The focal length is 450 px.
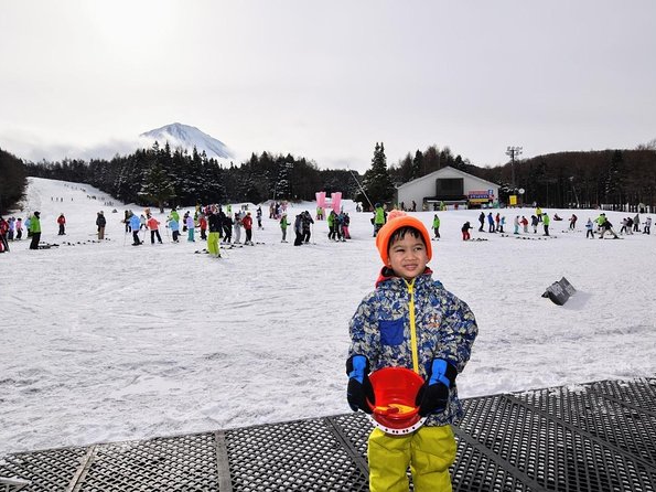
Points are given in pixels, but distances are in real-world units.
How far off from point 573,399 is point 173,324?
5518 millimetres

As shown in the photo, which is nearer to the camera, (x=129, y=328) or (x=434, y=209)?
(x=129, y=328)

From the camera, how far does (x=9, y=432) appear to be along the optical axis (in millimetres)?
3365

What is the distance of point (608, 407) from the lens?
385 cm

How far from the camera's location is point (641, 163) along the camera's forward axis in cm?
7655

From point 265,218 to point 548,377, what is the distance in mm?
39107

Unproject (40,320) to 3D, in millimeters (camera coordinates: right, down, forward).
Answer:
(-4645, 1202, 7051)

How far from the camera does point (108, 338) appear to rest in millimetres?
6141

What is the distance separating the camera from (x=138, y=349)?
566 centimetres

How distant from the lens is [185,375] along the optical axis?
4745 millimetres

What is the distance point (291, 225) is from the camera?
3340 centimetres

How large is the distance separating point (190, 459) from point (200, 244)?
18.3 m

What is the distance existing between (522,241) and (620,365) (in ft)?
74.7

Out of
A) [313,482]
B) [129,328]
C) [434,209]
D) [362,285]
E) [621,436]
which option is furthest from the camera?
[434,209]

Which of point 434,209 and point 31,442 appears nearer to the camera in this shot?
point 31,442

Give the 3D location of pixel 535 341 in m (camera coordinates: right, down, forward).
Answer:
(2.87, 1.32, 6.26)

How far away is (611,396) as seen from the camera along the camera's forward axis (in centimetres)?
410

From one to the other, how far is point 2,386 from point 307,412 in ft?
10.1

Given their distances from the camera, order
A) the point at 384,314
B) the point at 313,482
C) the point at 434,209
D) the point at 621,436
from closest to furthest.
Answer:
the point at 384,314
the point at 313,482
the point at 621,436
the point at 434,209

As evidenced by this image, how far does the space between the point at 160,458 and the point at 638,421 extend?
3614 millimetres

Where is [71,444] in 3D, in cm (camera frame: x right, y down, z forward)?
(-190, 146, 323)

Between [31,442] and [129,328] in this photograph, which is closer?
[31,442]

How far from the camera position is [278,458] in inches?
121
